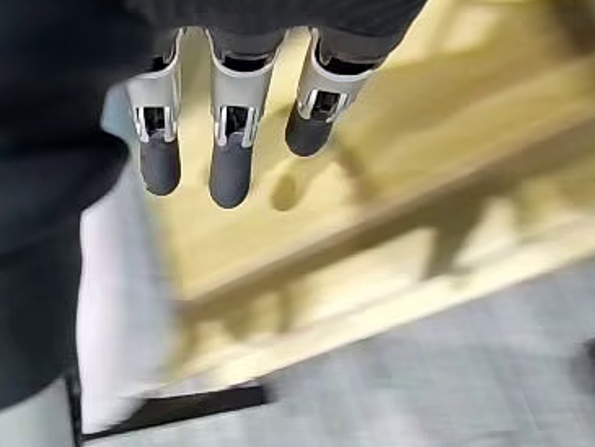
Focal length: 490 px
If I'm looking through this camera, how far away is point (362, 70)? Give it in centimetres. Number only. 13.1
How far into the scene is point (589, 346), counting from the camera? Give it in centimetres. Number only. 55.9
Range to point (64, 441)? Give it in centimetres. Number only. 6.1
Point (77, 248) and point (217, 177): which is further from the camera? point (217, 177)
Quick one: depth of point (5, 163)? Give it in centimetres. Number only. 4.6
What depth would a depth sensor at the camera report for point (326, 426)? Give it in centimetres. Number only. 62.6
